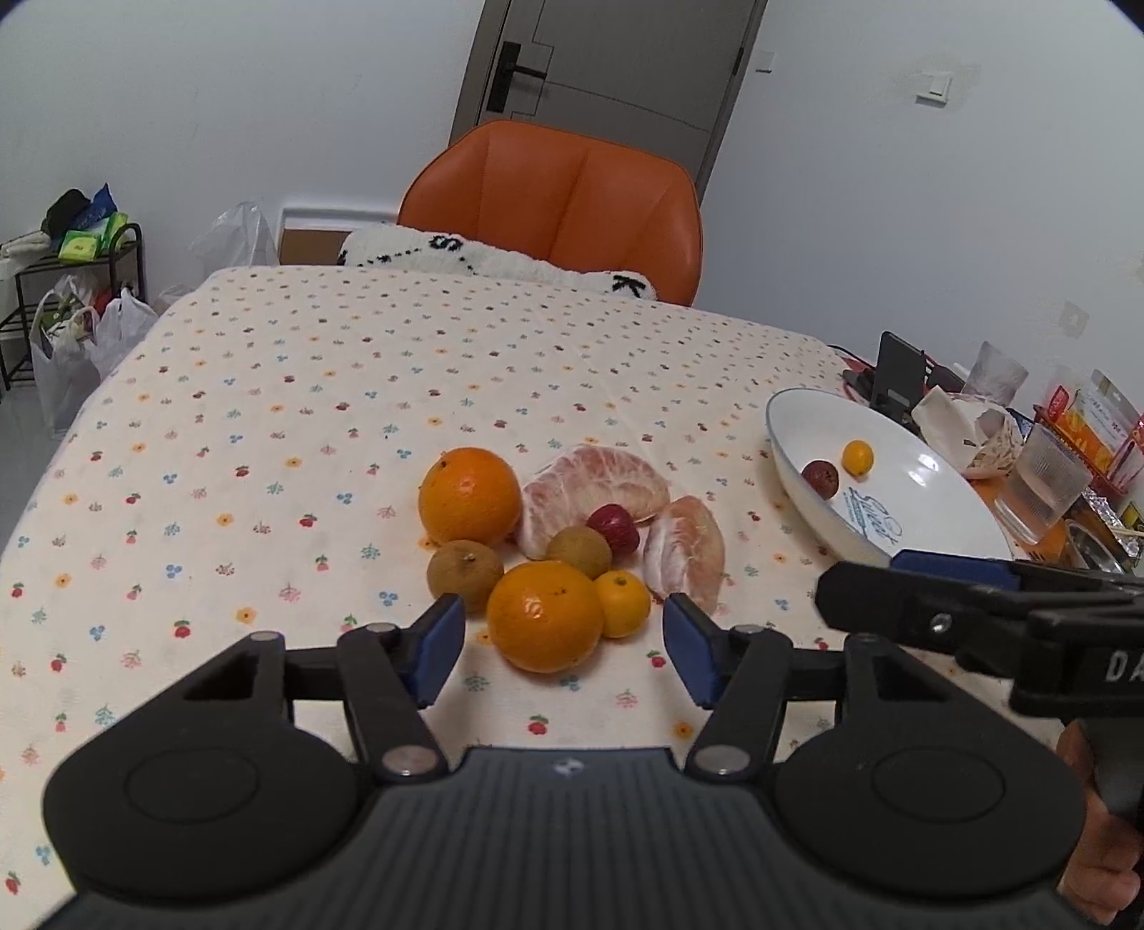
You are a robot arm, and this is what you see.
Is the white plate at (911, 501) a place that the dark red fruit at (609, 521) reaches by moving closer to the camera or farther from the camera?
farther
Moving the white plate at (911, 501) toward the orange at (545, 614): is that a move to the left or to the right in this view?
left
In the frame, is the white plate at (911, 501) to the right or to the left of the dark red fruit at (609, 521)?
right
